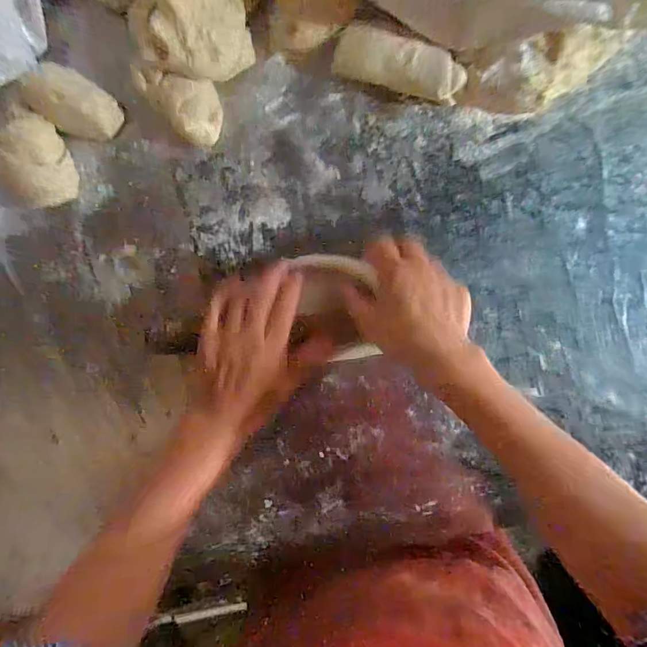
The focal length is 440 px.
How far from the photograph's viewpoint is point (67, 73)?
1.247ft

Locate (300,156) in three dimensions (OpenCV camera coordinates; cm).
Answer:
(-2.1, -15.7, 40.9)

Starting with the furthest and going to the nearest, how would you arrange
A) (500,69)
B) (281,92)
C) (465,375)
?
(281,92) > (500,69) > (465,375)

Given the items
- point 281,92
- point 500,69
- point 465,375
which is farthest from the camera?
point 281,92

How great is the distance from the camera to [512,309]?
16.88 inches

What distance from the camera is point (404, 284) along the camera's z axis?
1.149 ft

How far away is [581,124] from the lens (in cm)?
39.7

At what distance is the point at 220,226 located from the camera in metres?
0.421

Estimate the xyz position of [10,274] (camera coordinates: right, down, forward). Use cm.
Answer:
(-31.8, -5.0, 44.4)

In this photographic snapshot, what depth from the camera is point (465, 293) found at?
0.366 m

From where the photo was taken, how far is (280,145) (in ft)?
1.337

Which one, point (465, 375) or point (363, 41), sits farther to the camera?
point (363, 41)

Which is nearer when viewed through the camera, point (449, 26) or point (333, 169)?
point (449, 26)

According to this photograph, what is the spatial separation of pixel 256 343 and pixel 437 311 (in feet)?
0.508

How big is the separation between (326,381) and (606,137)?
343 mm

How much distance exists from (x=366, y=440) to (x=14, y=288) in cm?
39.5

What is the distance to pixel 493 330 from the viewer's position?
0.430m

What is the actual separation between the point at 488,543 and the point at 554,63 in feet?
1.619

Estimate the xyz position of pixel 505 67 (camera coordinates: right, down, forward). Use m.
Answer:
(0.148, -0.209, 0.356)

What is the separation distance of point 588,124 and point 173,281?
41.3cm

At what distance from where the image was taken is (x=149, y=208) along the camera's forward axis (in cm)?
42.3

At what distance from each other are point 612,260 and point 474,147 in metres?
0.170

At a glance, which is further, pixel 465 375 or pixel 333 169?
pixel 333 169
